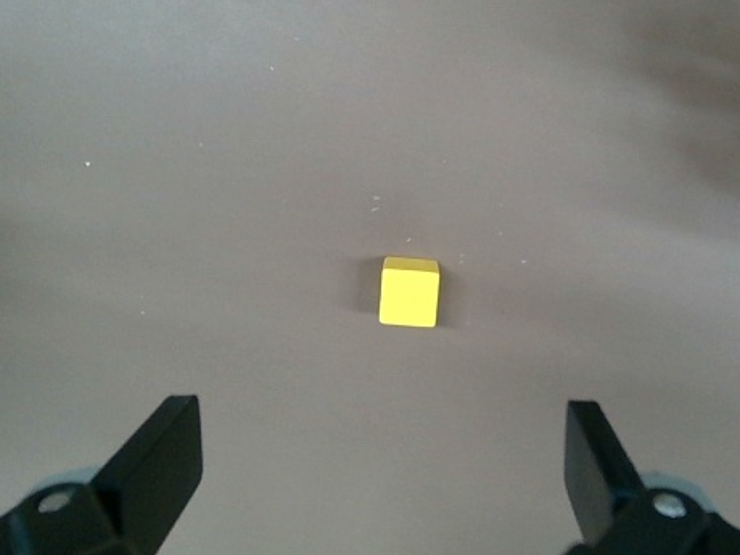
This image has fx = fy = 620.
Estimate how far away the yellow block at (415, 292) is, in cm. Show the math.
True span ≈ 4.9 cm
Edge pixels: (382, 290), (438, 294)
Span in the image = √((438 - 382)² + (294 - 290)²) = 56 px
Distance from the camera = focal length × true span / span in the image = 620 × 4.9 / 56 = 54.2 cm
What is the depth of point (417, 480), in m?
0.616
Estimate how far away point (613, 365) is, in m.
0.606
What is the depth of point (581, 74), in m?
0.571
